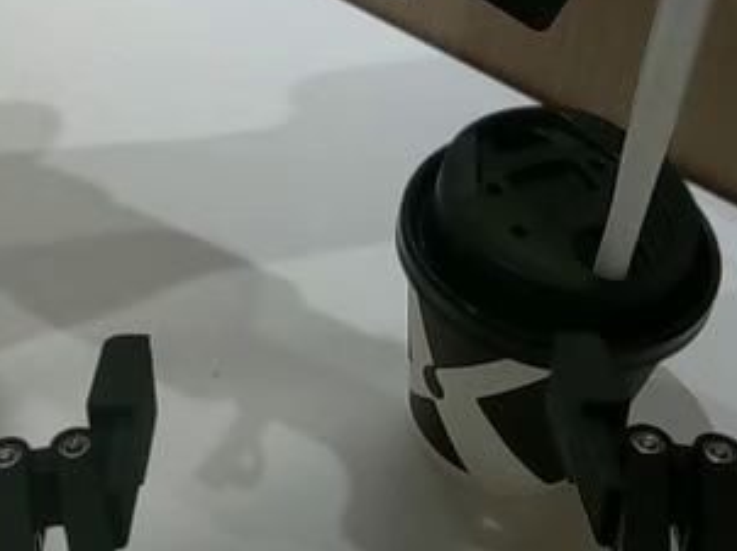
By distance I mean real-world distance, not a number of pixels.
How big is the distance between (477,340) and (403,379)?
9.8 cm

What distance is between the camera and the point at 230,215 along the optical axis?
0.405 meters

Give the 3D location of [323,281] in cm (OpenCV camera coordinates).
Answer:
(-1.8, 0.2, 38.5)

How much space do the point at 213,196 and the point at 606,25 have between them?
7.60 inches

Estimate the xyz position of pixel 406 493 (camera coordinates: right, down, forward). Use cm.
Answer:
(1.2, 7.1, 32.6)

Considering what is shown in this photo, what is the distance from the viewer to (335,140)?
17.50 inches

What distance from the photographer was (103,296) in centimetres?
36.9

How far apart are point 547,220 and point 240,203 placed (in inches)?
7.10

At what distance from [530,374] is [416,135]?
21.0cm

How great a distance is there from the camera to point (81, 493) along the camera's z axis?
0.477 ft

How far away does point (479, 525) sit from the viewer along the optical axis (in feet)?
1.056

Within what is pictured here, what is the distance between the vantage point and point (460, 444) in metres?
0.306

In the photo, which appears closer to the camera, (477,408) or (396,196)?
(477,408)

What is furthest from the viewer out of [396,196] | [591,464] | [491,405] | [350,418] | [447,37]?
[447,37]

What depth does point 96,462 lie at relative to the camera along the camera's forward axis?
15.0 cm

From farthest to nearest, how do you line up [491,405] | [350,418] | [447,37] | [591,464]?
1. [447,37]
2. [350,418]
3. [491,405]
4. [591,464]

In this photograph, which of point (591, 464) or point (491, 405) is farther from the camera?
point (491, 405)

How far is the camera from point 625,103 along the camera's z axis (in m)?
0.451

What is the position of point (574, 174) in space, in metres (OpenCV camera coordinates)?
(0.058, -0.029, 0.276)

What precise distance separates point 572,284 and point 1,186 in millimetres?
263

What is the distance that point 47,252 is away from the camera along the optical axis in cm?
38.1

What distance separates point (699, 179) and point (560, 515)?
193 mm

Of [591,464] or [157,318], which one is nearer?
[591,464]
